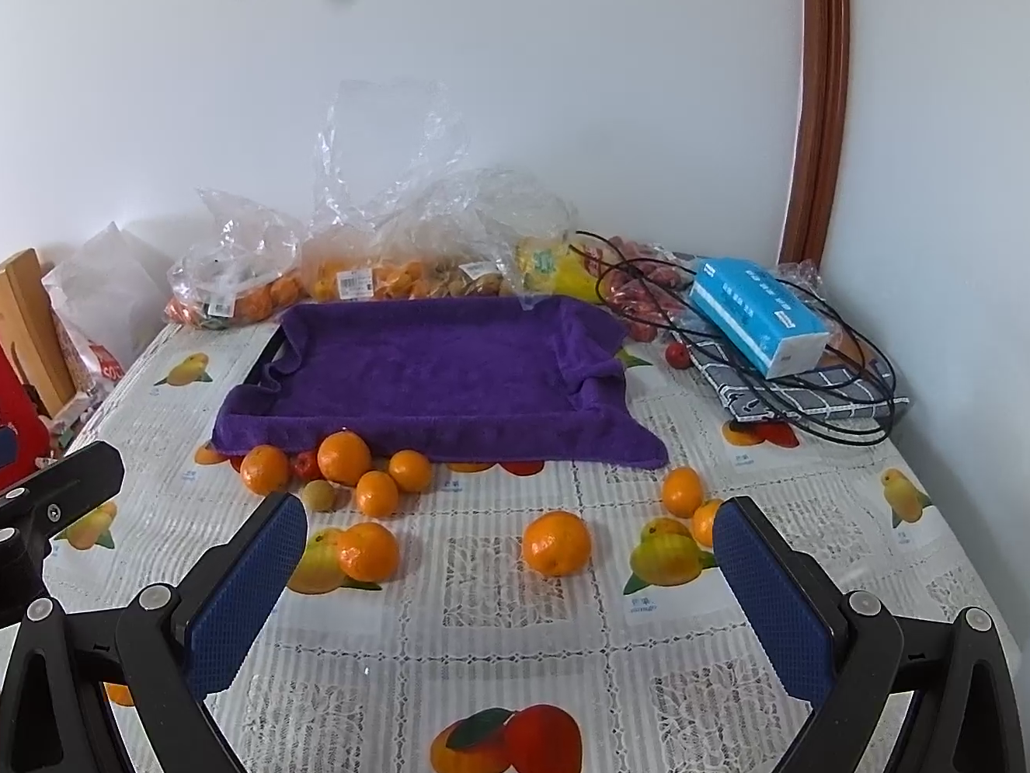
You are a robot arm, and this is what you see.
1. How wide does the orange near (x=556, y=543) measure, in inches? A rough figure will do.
I'd estimate 2 inches.
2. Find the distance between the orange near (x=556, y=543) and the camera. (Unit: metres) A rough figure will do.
Estimated at 0.28 metres.
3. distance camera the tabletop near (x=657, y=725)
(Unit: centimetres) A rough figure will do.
Maybe 20 centimetres.
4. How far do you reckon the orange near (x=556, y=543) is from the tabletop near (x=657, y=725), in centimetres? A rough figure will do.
13 centimetres
